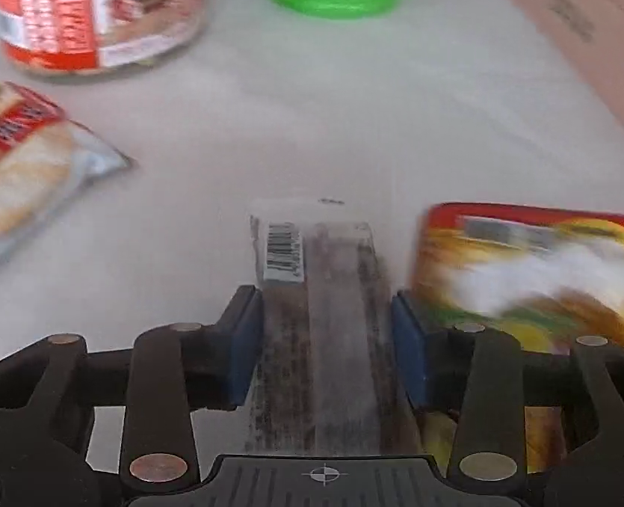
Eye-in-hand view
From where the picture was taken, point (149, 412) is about 8 cm away.
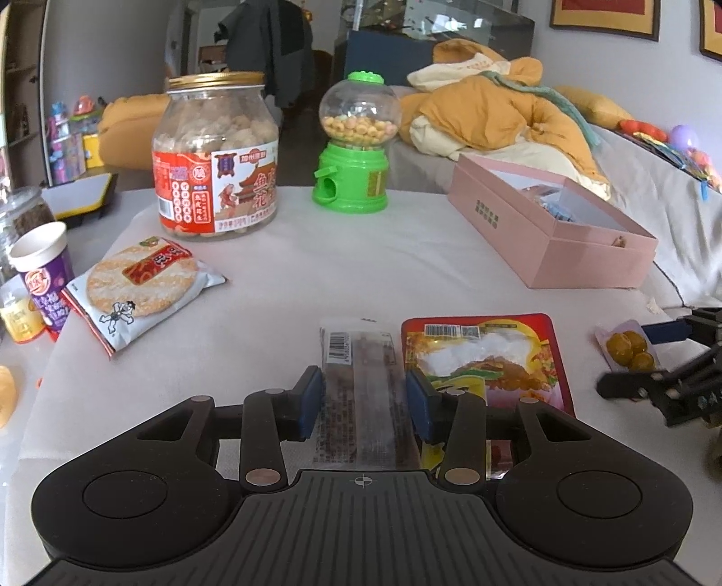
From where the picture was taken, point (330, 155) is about 33 cm away.
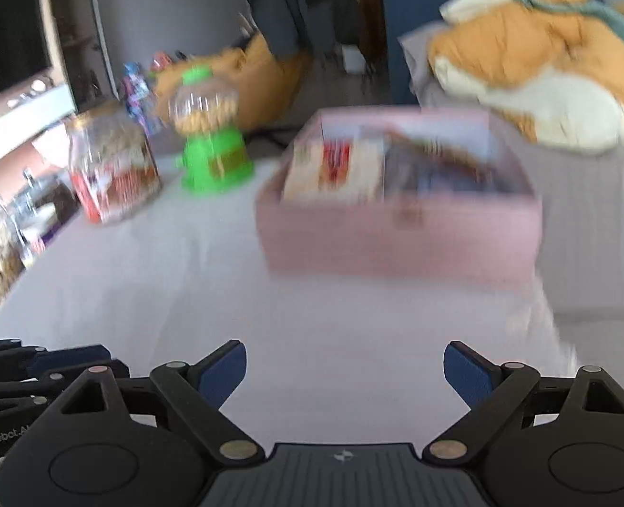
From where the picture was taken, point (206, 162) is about 41 cm away.
